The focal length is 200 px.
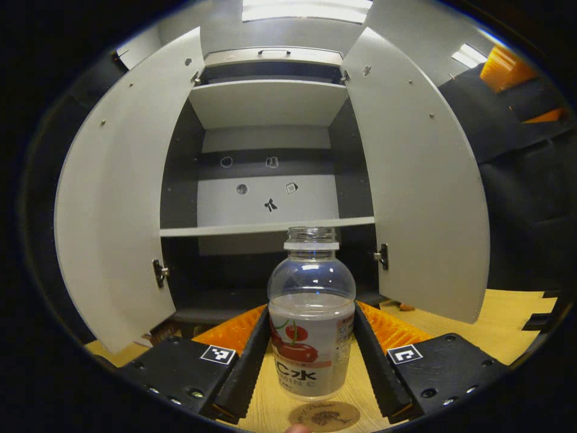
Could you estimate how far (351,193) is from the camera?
535mm

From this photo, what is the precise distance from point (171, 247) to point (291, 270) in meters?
0.37

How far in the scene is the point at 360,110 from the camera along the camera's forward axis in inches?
15.27

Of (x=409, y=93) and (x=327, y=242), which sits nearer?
(x=327, y=242)

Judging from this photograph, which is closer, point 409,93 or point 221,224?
point 409,93

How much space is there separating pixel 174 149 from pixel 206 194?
9.83 inches

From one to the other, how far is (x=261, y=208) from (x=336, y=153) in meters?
0.33

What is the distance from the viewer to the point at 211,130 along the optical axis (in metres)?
0.62

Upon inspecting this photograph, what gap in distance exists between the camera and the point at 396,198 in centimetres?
31.4

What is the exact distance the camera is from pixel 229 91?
16.87 inches

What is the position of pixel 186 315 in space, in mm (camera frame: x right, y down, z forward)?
(-234, 238, 329)

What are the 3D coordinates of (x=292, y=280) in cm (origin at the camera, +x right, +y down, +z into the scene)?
(0.1, 4.5, 11.6)

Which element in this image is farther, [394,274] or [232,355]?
[394,274]

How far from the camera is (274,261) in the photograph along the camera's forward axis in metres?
0.62

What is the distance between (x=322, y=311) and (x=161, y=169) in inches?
15.73

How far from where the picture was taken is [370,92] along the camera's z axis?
0.33m

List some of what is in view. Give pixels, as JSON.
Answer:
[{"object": "round brown coaster", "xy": [324, 416]}, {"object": "clear capless bottle", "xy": [311, 322]}]

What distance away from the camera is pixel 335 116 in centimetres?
60.0
